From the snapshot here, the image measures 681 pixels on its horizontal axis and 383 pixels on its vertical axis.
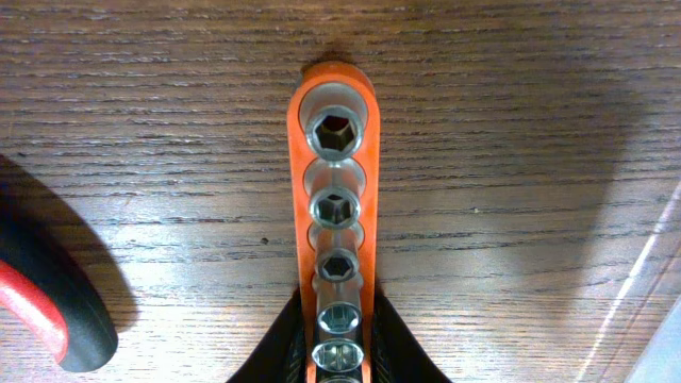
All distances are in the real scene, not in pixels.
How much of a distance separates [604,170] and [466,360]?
6.7 cm

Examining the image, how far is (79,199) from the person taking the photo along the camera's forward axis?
3.09 inches

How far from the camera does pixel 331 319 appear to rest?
75 mm

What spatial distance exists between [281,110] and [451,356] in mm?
88

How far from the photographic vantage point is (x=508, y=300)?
0.093m

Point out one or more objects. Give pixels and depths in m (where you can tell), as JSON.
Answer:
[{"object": "container", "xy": [666, 356]}, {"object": "wooden bench", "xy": [511, 128], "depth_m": 0.070}, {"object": "curved black-and-red handle", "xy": [48, 310], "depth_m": 0.083}, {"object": "orange socket rail", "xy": [332, 202], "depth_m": 0.066}]

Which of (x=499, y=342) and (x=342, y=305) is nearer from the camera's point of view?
(x=342, y=305)

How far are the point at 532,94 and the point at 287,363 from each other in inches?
2.70

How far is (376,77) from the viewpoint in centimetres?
6.5

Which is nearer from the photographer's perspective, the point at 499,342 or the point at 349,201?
the point at 349,201

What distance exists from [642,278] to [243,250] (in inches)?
4.05

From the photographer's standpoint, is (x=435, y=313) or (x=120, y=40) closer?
(x=120, y=40)

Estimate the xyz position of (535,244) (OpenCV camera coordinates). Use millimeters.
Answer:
(47, 13, 84)

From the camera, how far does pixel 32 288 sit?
80 mm

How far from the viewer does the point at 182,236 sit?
83 millimetres

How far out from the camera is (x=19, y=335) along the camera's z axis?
0.101 meters

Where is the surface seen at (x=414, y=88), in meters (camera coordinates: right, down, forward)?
(0.014, -0.020, 0.066)

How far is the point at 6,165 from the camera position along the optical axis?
0.244ft
